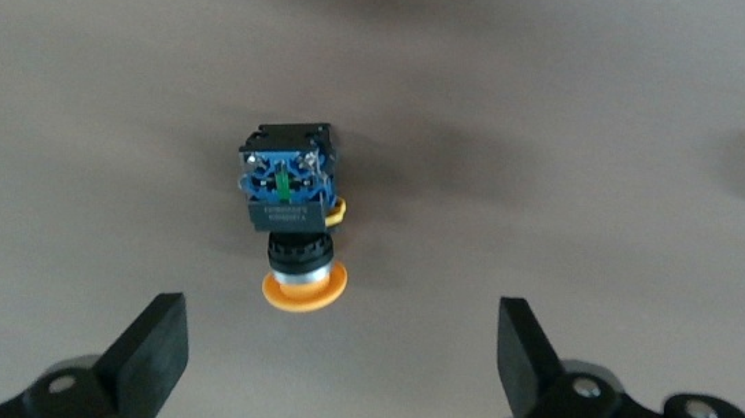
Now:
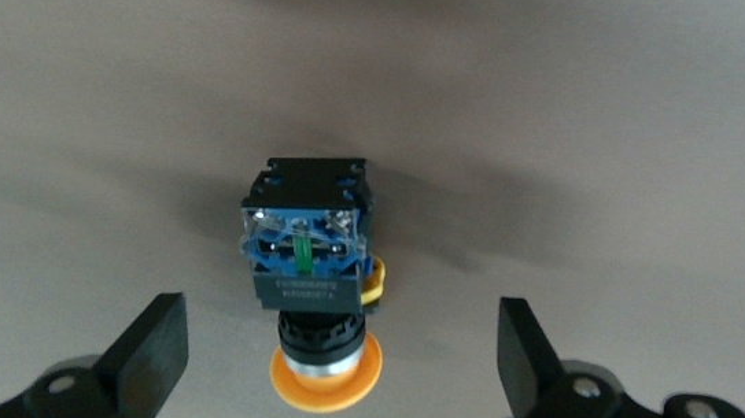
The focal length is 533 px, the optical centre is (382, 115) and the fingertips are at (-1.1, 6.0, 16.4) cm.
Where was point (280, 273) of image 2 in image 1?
[267, 202]
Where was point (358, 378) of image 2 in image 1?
[328, 287]
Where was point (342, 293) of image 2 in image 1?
[311, 216]
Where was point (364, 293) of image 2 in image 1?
[327, 217]
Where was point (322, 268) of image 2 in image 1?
[297, 197]
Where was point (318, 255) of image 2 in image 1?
[294, 187]
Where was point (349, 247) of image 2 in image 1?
[314, 180]
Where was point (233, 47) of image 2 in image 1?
[233, 34]
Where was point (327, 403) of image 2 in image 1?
[304, 303]
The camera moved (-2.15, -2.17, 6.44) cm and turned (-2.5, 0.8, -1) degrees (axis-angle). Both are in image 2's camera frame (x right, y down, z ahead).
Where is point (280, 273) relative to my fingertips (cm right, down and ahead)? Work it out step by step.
In image 1: (267, 202)
Lens distortion: small
Without the rotation = (267, 202) rotated by (2.5, -0.8, 1) degrees = (259, 176)
Shift in y = 176 - 273 = -97 px
Pixels from centre = 176 - 115 = 61 px
Depth = (focal length * move down - pixels from centre * move ahead) / shift = (533 * (-2.17) - 61 * 6.44) / (-97) = (-1156.61 - 392.84) / (-97) = -1549.45 / (-97) = 16.0 cm
Right of the camera = (x - centre x) * depth / focal length = (280 - 382) * 16.0 / 533 = -3.1 cm
Down from the camera = (y - centre y) * depth / focal length = (273 - 115) * 16.0 / 533 = 4.7 cm
From the fingertips = (right, down, depth) - fingertips = (-3.1, 4.7, 16.0) - (-1.1, 6.0, 16.4) = (-2.0, -1.3, -0.4) cm
Between the fingers? maybe
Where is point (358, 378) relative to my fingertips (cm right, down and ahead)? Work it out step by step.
In image 1: (328, 287)
Lens distortion: small
Without the rotation = (328, 287) rotated by (2.5, -0.8, 1) degrees = (318, 261)
Shift in y = 261 - 378 = -117 px
Pixels from centre = 261 - 115 = 146 px
Depth = (focal length * move down - pixels from centre * move ahead) / shift = (533 * (-2.17) - 146 * 6.44) / (-117) = (-1156.61 - 940.24) / (-117) = -2096.85 / (-117) = 17.9 cm
Right of the camera = (x - centre x) * depth / focal length = (358 - 382) * 17.9 / 533 = -0.8 cm
Down from the camera = (y - centre y) * depth / focal length = (378 - 115) * 17.9 / 533 = 8.8 cm
From the fingertips = (right, down, depth) - fingertips = (-0.8, 8.8, 17.9) - (-1.1, 6.0, 16.4) = (0.3, 2.8, 1.5) cm
Between the fingers? no
